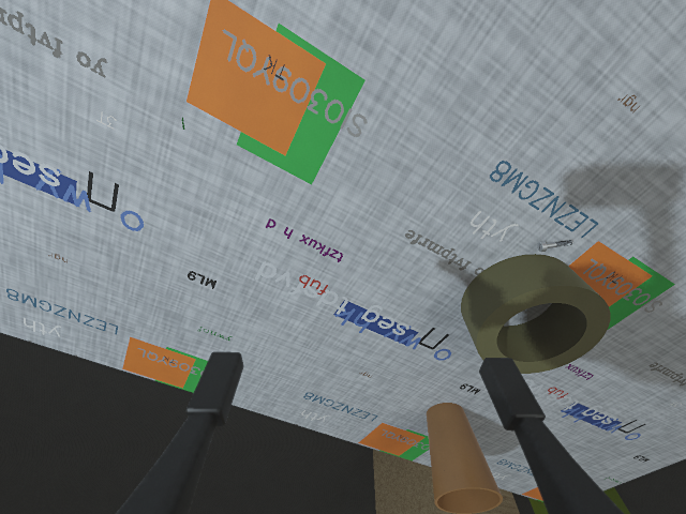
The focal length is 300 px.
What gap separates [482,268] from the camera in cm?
29.2

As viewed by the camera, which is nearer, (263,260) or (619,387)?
(263,260)

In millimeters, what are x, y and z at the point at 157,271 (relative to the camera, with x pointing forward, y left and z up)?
(305, 189, -15)

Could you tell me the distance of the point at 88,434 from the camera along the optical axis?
6.208 feet

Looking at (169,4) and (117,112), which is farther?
(117,112)

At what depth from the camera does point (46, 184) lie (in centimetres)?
25.8

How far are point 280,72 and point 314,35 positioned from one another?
0.106 feet

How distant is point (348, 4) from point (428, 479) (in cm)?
165.7

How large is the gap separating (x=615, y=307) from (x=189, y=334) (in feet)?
1.545

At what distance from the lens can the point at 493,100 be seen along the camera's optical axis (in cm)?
21.4

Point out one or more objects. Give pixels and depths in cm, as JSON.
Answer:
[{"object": "bolt", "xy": [553, 244], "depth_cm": 26.9}, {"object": "cup", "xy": [459, 464], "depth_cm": 34.4}]

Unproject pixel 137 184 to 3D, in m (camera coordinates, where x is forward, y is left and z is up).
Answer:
(0.256, 0.175, 0.062)

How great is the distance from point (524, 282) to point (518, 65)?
0.537 feet

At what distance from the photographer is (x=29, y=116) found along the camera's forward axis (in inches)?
8.99

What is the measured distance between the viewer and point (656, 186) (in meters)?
0.245

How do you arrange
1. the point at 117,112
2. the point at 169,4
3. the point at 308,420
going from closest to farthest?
the point at 169,4, the point at 117,112, the point at 308,420

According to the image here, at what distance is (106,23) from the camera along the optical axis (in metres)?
0.196

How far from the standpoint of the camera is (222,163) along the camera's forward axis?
0.800 feet
